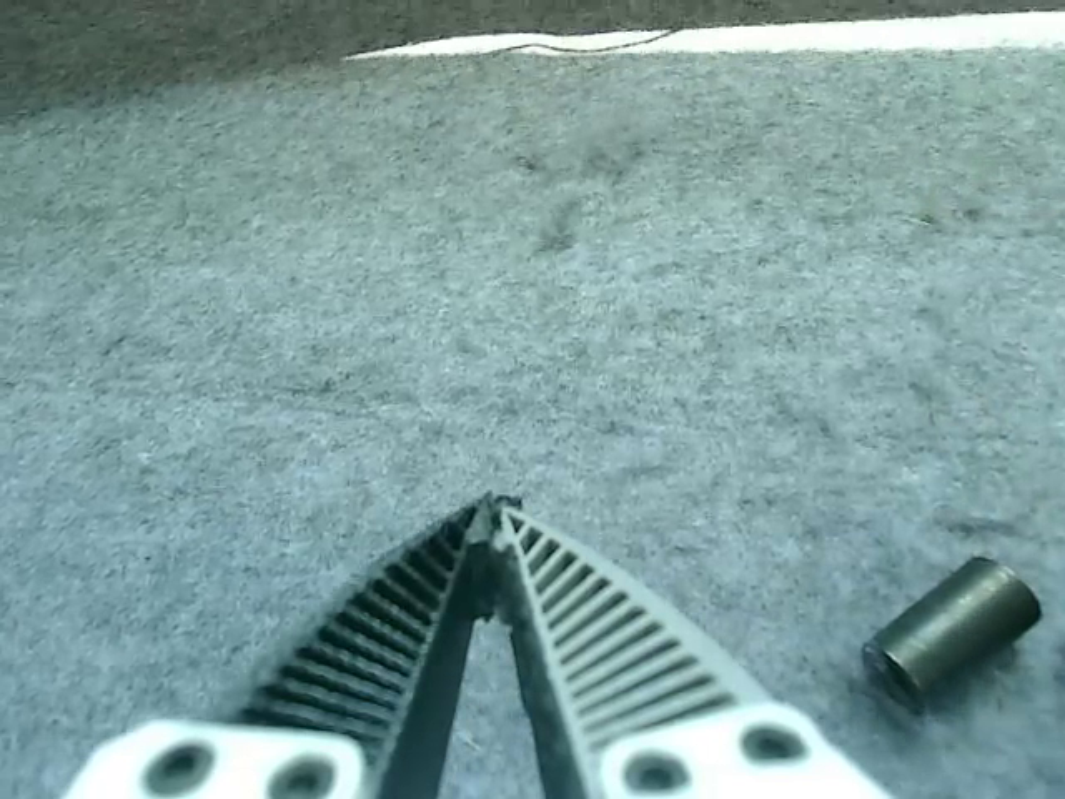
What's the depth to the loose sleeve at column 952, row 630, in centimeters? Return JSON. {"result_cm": 15.7}
